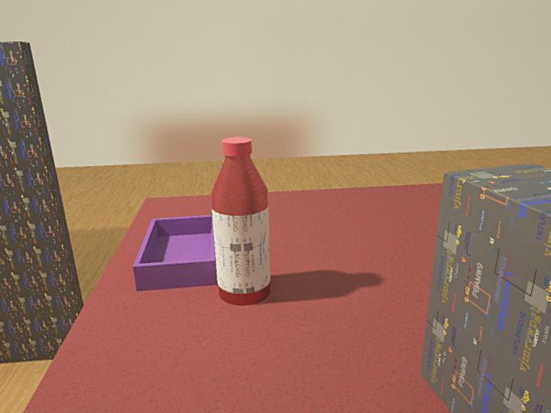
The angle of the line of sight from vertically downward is 70 deg.
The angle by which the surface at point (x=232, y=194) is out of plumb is 25 deg.
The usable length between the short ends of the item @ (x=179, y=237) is 0.135 m.
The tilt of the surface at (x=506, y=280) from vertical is 0 deg.
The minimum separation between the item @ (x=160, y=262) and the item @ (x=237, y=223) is 0.007 m.
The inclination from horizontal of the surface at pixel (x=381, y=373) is 0 deg.
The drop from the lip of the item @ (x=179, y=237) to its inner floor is 0.026 m.
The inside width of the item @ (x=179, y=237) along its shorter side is 0.081 m.
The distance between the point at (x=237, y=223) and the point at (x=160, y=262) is 0.121 m.
